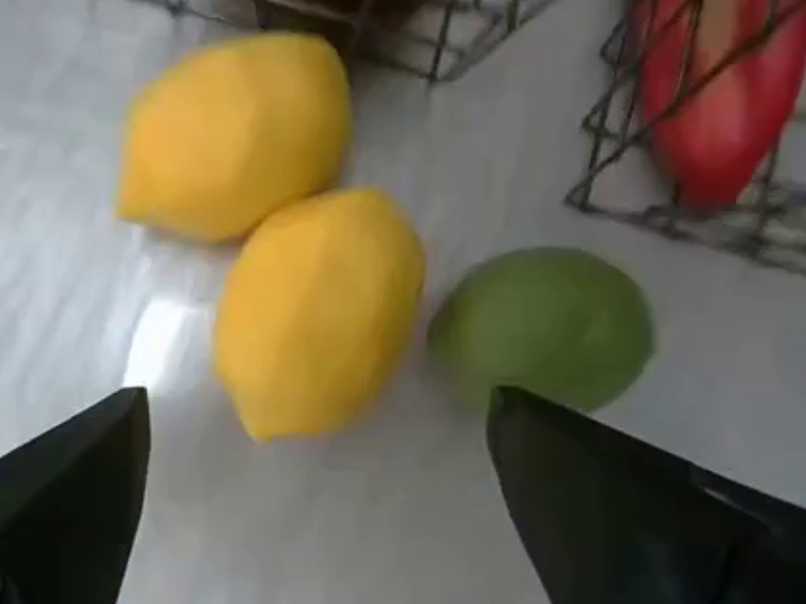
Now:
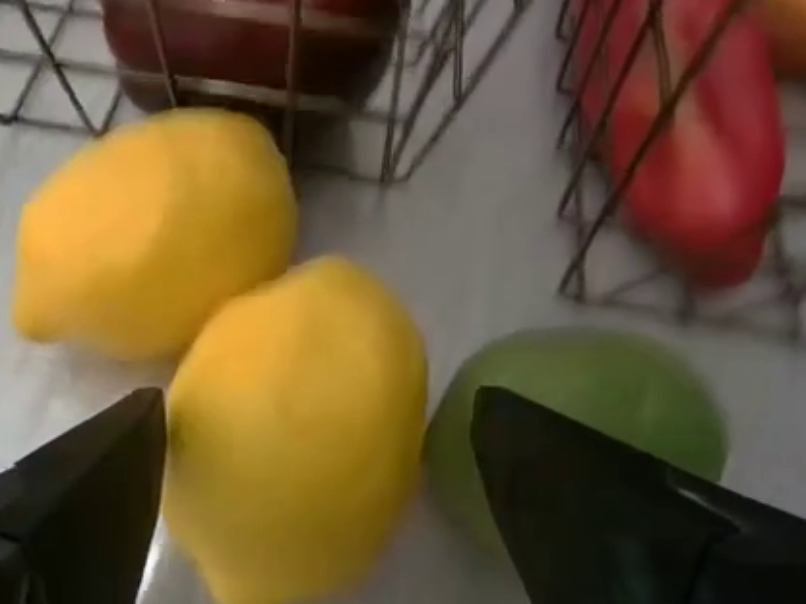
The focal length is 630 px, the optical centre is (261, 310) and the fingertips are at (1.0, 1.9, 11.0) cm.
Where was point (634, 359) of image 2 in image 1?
[599, 293]
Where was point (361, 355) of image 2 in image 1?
[367, 290]
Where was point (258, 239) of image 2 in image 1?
[312, 155]
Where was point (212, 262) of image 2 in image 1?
[272, 176]
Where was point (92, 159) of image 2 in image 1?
[181, 76]
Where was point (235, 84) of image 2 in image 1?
[310, 4]
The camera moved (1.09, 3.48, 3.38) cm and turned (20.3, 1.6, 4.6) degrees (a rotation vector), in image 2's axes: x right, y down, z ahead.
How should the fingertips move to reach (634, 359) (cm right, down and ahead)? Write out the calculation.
Match in image 1: (599, 293)
Lens distortion: small
Without the rotation = (599, 293) rotated by (-20.3, -1.6, -4.6) degrees = (598, 494)
Shift in y = 494 − 359 = 135 px
Pixels from centre = 494 − 310 = 184 px
Depth = (focal length × move down − pixels from centre × move ahead) ÷ shift = (630 × 3.48 − 184 × 3.38) ÷ 135 = (2192.4 − 621.92) ÷ 135 = 1570.48 ÷ 135 = 11.6 cm
Right of the camera = (x − centre x) × depth ÷ focal length = (634 − 261) × 11.6 ÷ 630 = 6.9 cm
Down from the camera = (y − centre y) × depth ÷ focal length = (359 − 310) × 11.6 ÷ 630 = 0.9 cm
Offset = (right, down, depth) − fingertips = (6.9, 0.9, 11.6) − (1.0, 1.9, 11.0) = (5.9, -1.0, 0.6) cm
Between the fingers? no
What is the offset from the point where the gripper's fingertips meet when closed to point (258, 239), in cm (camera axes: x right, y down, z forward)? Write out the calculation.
Match in image 1: (312, 155)
Lens distortion: small
Without the rotation = (312, 155) rotated by (-20.3, -1.6, -4.6) degrees = (290, 379)
Shift in y = 379 − 239 = 140 px
Pixels from centre = 379 − 310 = 69 px
Depth = (focal length × move down − pixels from centre × move ahead) ÷ shift = (630 × 3.48 − 69 × 3.38) ÷ 140 = (2192.4 − 233.22) ÷ 140 = 1959.18 ÷ 140 = 14.0 cm
Right of the camera = (x − centre x) × depth ÷ focal length = (258 − 261) × 14.0 ÷ 630 = -0.1 cm
Down from the camera = (y − centre y) × depth ÷ focal length = (239 − 310) × 14.0 ÷ 630 = -1.6 cm
Offset = (right, down, depth) − fingertips = (-0.1, -1.6, 14.0) − (1.0, 1.9, 11.0) = (-1.1, -3.5, 3.0) cm
Between the fingers? no
